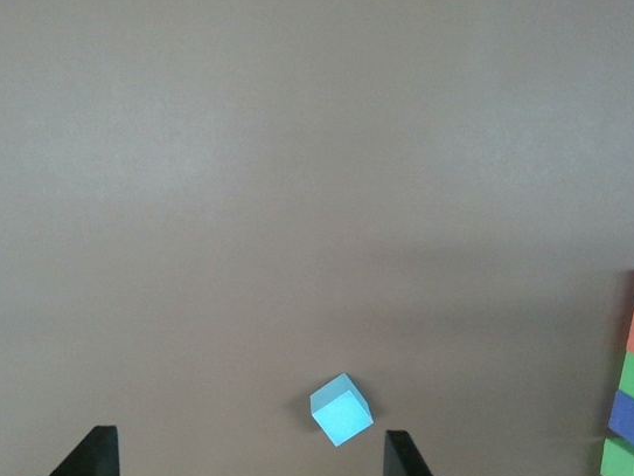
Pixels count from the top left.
- If a marble started at the purple block @ (x=631, y=414) and rolled straight toward the left edge of the photo, would it cross the photo's centre line?
= yes
- From the camera's view, which side of the light green block @ (x=633, y=361) should I push, right or left, to slide it toward the light blue cube @ (x=340, y=408)?
= right
- If the light blue cube @ (x=340, y=408) were nudged slightly to the right from the camera's view, would the light blue cube @ (x=340, y=408) and the light green block @ (x=633, y=361) end up closer together or further apart?
= closer together
